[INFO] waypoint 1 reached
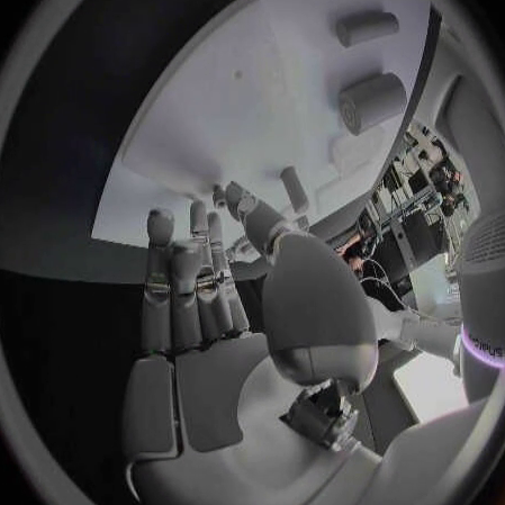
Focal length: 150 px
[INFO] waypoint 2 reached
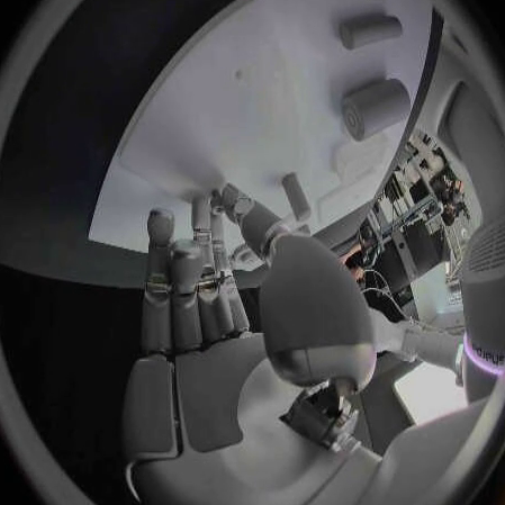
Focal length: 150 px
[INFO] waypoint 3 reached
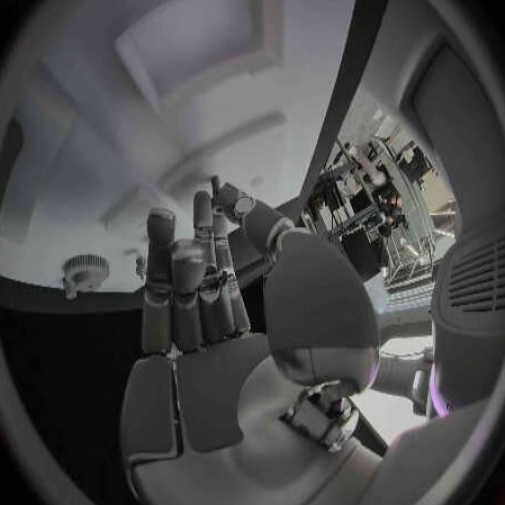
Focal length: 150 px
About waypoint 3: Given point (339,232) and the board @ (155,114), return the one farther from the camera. point (339,232)
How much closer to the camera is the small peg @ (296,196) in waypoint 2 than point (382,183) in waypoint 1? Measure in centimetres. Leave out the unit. 74.9
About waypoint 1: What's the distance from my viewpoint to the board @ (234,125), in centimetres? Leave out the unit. 9.0
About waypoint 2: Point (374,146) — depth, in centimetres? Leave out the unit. 14.6
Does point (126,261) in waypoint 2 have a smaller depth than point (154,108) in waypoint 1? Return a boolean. false
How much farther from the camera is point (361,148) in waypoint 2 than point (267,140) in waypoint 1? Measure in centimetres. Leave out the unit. 3.2
